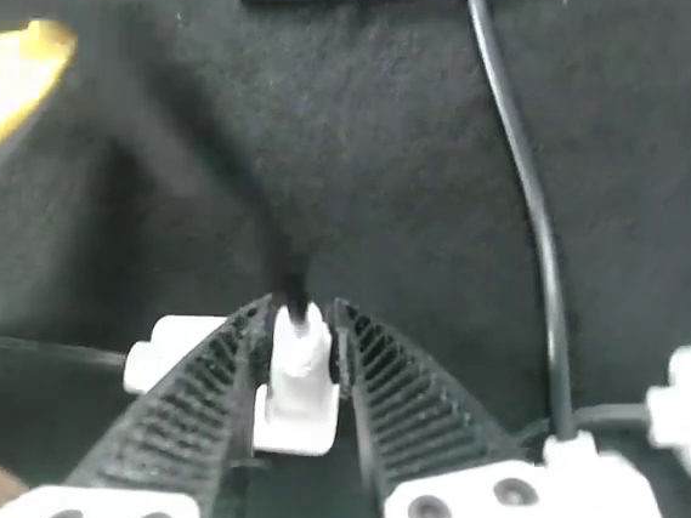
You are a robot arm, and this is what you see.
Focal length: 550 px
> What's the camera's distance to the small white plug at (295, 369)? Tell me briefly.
About 12.1 centimetres.
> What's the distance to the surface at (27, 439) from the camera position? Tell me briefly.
Roughly 16.4 centimetres from the viewpoint.
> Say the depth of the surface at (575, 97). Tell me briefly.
The depth is 14.2 centimetres.
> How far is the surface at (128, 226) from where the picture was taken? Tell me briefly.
Depth: 15.9 centimetres.
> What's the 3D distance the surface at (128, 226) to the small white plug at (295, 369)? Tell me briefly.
About 7.3 centimetres, straight-line.
